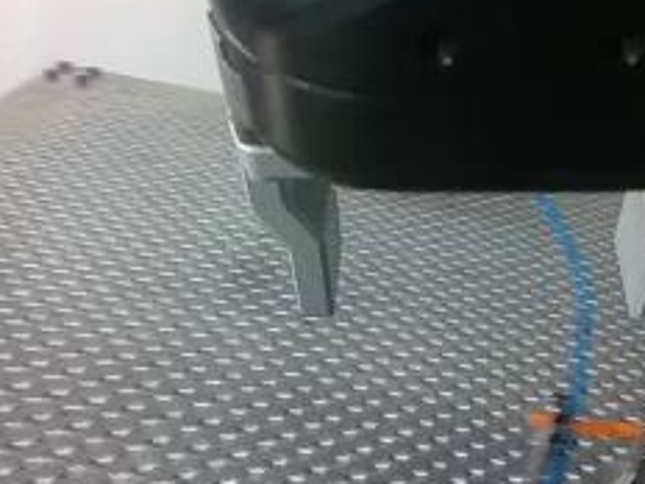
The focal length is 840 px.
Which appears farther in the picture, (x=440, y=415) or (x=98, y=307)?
(x=98, y=307)

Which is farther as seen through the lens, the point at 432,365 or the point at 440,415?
the point at 432,365

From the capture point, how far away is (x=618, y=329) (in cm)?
56.5

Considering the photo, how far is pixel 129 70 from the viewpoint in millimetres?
1413

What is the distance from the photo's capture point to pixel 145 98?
0.85 m

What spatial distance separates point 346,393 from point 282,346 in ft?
0.19

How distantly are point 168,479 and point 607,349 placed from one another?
0.29 m

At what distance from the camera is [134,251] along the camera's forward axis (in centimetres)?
59.2

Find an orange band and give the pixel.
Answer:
(601, 429)

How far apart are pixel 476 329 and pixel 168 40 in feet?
3.19

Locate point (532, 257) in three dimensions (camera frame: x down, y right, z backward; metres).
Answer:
(0.012, 0.163, -0.644)

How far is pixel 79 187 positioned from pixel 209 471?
317 millimetres

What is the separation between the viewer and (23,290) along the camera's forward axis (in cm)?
53.8

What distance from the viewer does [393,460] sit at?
17.18 inches

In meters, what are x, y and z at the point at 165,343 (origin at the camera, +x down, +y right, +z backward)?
(0.059, -0.091, -0.505)

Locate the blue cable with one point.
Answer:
(582, 321)

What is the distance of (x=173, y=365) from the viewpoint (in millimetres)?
487

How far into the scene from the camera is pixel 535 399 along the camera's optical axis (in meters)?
0.49

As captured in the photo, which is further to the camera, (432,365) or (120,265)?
(120,265)
